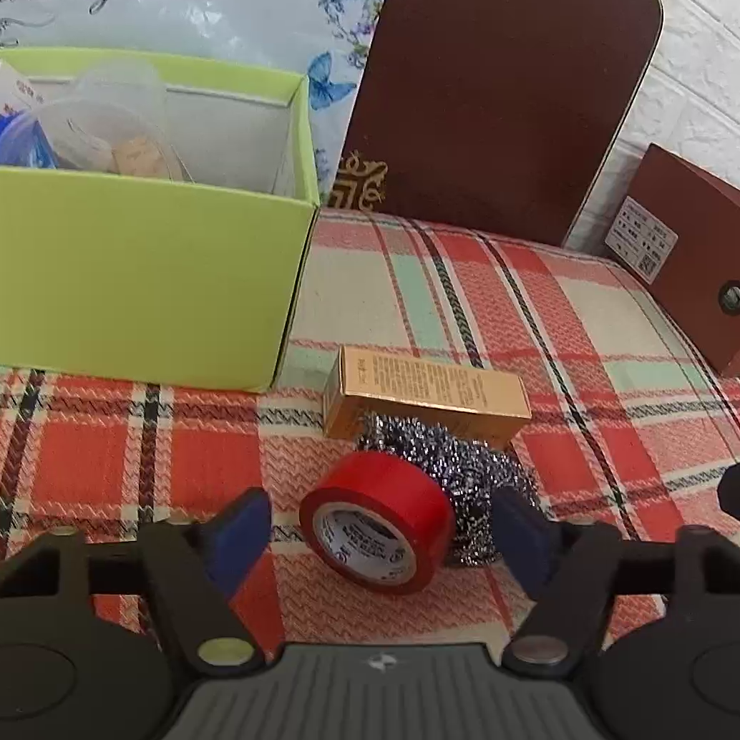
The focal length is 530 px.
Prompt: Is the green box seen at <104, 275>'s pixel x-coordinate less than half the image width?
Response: Yes

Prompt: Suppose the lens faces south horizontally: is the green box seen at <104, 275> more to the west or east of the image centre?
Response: East

